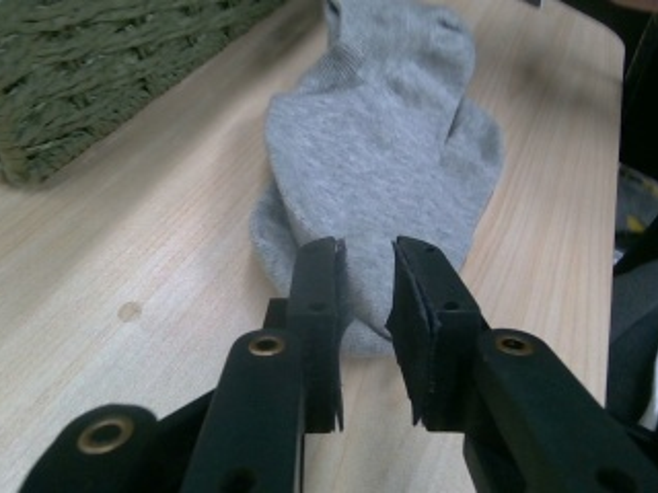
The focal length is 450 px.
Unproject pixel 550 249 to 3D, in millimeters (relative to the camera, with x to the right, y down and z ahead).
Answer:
(96, 1, 194)

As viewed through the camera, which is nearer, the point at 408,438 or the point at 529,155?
the point at 408,438

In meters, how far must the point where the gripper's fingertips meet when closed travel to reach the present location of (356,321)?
0.014

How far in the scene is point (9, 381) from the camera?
0.110 metres

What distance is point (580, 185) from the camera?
0.227m

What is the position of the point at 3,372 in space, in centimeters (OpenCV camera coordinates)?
(-8.2, 3.2, 11.0)

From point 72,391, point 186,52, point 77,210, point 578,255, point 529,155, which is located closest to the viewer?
point 72,391

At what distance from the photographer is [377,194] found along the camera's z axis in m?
0.166

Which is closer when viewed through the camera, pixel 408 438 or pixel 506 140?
pixel 408 438

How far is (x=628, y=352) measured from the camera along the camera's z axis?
23.6 cm

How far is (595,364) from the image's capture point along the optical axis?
0.166 metres

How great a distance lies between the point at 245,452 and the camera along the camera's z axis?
0.159ft

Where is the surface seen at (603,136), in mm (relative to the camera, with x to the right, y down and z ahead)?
(161, -65, 262)

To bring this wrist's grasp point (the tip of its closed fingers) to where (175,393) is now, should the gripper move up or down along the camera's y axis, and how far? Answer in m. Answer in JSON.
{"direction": "down", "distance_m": 0.032}

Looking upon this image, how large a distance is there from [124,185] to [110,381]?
6.6cm

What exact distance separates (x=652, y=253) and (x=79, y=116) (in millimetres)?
427

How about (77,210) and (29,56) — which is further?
(77,210)

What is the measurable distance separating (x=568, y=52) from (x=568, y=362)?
9.66 inches

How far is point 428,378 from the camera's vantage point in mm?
73

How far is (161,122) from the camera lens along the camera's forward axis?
0.556ft

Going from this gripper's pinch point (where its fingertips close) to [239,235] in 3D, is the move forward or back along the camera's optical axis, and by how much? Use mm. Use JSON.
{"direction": "forward", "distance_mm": 38}

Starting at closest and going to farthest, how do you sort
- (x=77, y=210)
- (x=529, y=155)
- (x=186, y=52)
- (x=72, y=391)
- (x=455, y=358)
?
(x=455, y=358), (x=72, y=391), (x=77, y=210), (x=186, y=52), (x=529, y=155)

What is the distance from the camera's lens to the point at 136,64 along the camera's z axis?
0.503ft

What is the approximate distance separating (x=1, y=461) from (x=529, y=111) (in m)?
0.272

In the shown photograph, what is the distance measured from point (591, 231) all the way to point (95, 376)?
0.211m

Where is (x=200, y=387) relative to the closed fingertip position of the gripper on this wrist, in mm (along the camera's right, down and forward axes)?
(-44, 31, 8)

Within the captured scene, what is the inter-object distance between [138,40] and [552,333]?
0.595 ft
